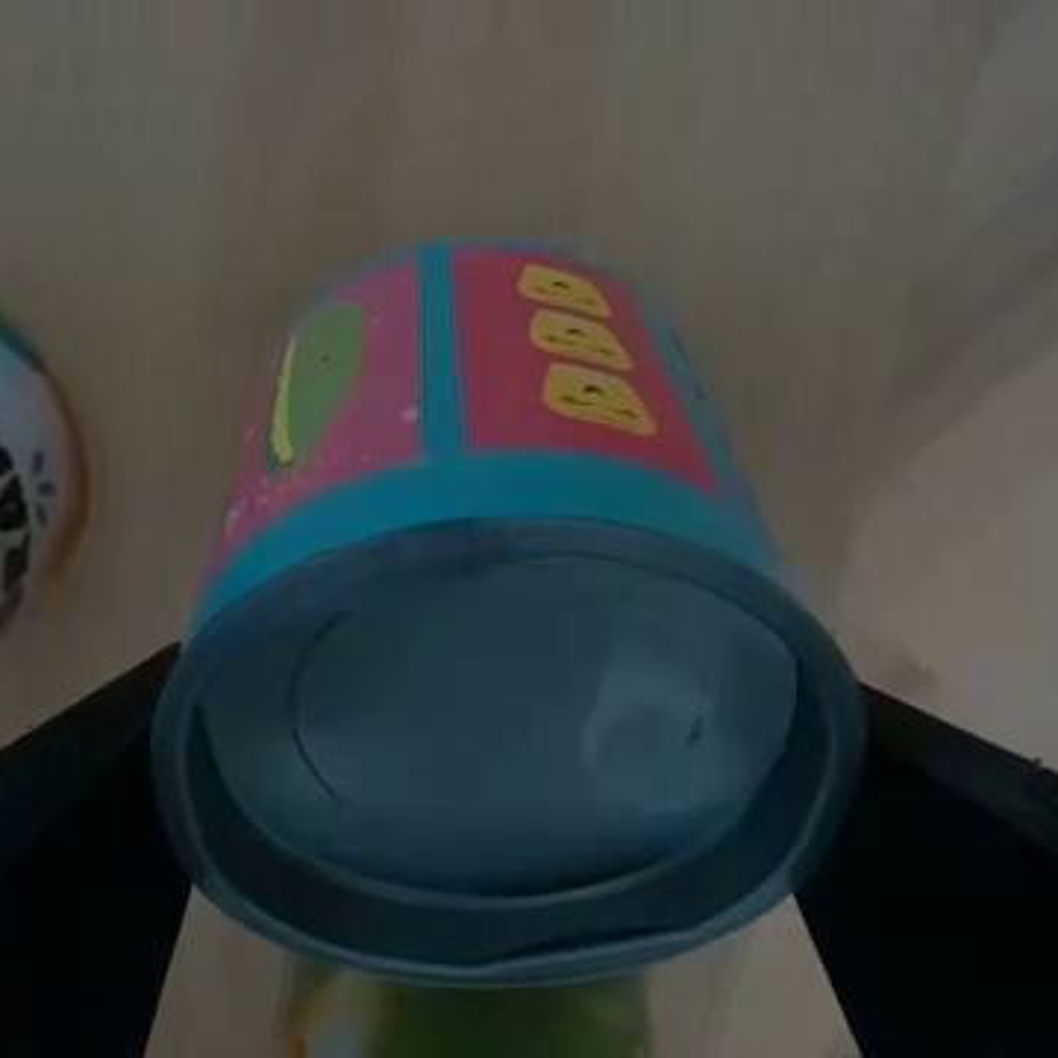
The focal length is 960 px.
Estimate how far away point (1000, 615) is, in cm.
19.2
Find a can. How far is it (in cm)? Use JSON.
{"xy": [509, 730], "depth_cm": 9.6}
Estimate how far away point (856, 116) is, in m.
0.143
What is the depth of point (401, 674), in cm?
9.4
